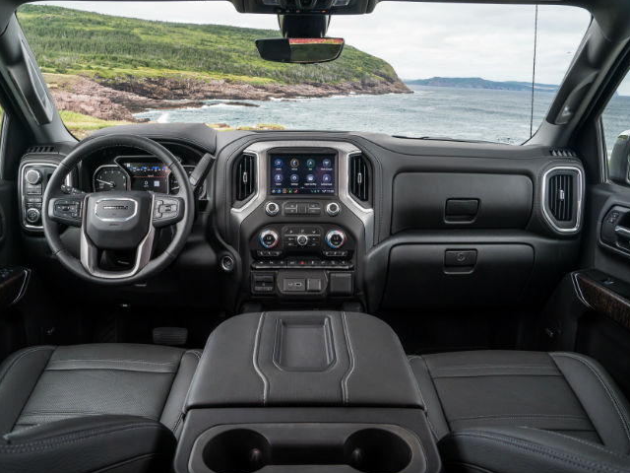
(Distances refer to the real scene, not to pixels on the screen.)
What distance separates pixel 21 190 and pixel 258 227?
1.33 m

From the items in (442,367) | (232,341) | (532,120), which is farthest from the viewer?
(532,120)

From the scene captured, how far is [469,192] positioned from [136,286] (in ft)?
6.41

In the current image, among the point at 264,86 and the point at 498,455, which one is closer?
the point at 498,455

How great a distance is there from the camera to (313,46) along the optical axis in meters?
2.71

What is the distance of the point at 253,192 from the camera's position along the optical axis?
2.90 m

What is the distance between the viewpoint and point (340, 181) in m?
2.88

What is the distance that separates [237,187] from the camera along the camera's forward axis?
2917 mm

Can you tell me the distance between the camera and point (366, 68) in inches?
121

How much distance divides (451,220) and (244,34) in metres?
1.57

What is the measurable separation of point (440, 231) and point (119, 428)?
93.1 inches

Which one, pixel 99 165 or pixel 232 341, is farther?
pixel 99 165

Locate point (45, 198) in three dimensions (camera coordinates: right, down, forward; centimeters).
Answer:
(-124, -17, 236)

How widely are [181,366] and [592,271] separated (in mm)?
2268

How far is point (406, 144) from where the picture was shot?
3.03m

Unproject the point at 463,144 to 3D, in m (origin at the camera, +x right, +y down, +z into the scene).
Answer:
(0.87, -0.54, 3.09)

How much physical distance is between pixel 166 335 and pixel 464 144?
2.15m

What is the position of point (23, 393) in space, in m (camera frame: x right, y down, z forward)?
(-1.07, 0.58, 1.88)

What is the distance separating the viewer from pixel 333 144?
113 inches

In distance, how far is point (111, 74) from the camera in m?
3.07

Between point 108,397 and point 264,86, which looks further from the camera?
point 264,86

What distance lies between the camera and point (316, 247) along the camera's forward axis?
115 inches

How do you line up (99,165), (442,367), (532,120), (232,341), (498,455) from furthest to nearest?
(532,120) → (99,165) → (442,367) → (232,341) → (498,455)
